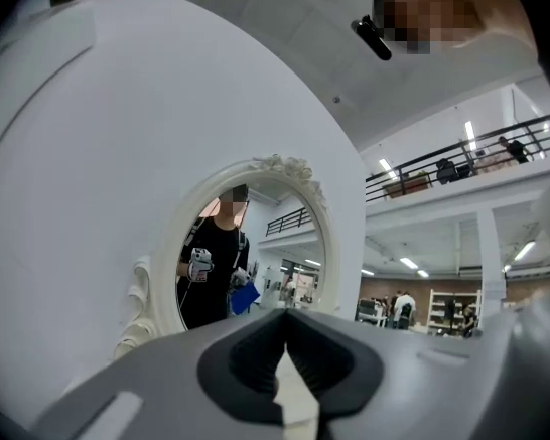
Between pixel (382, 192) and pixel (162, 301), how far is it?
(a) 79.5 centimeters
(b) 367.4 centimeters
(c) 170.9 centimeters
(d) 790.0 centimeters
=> b
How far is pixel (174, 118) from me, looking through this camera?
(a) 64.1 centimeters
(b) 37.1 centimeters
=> b
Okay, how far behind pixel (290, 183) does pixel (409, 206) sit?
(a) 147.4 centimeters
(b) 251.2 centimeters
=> a
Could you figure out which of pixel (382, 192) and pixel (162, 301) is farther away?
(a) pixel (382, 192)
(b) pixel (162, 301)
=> a
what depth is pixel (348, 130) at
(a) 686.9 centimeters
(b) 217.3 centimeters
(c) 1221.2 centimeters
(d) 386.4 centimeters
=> d
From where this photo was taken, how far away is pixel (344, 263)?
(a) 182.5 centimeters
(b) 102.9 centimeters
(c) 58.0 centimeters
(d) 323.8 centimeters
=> c
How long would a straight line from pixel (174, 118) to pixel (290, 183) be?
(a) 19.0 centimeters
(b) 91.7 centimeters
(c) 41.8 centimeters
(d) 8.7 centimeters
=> c
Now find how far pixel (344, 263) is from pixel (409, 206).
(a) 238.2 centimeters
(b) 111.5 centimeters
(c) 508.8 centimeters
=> a
